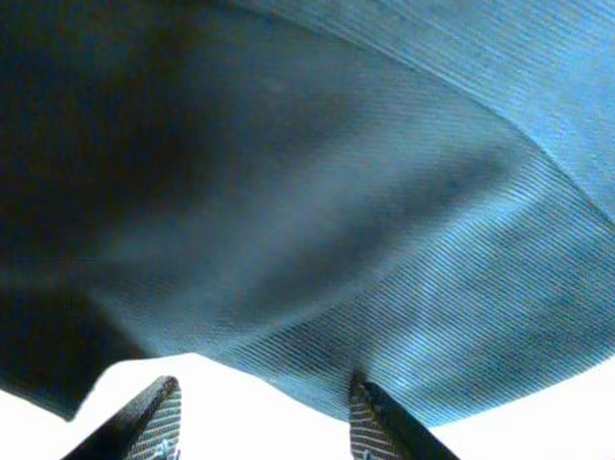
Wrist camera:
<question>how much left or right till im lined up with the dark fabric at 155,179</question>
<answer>2.0 centimetres to the left</answer>
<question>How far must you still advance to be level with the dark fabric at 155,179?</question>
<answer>0.8 centimetres</answer>
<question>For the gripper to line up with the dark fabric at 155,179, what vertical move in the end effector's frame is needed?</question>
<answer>4.7 centimetres up</answer>
